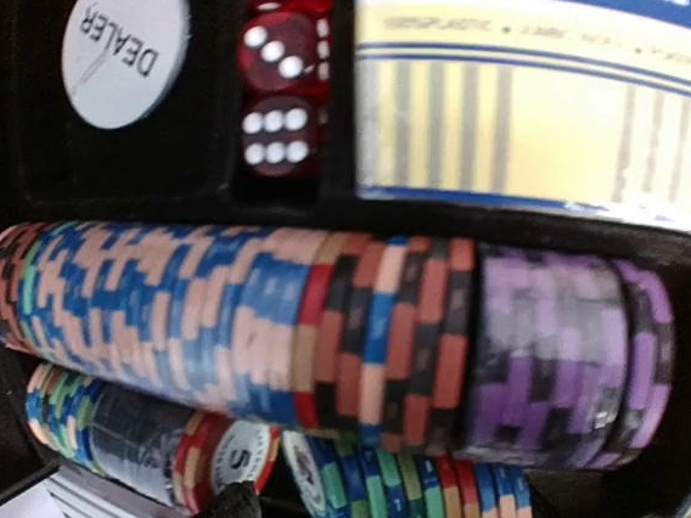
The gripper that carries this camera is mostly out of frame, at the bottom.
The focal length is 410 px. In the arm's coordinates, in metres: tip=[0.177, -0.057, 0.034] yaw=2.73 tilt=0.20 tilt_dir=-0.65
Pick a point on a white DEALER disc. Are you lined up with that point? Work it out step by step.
White DEALER disc: at (124, 38)
Where the gripper would land: (378, 505)
Gap right in the picture: about -0.067 m
Gap up in the picture: about 0.116 m
Picture right, in the arm's axes = (cos(yaw), sin(yaw)) = (cos(2.73), sin(2.73)) = (-0.916, 0.400)
Picture up, in the arm's axes = (-sin(yaw), cos(yaw)) = (-0.400, -0.916)
Move = gap right * picture right + gap up * picture up = -0.067 * (-0.916, 0.400) + 0.116 * (-0.400, -0.916) = (0.015, -0.133) m
Target = tip + move = (0.177, -0.057) + (0.015, -0.133) = (0.192, -0.190) m
Distance to move = sqrt(0.015^2 + (-0.133)^2) = 0.134 m
Lined up (within 0.02 m)? 0.134 >= 0.02, so no
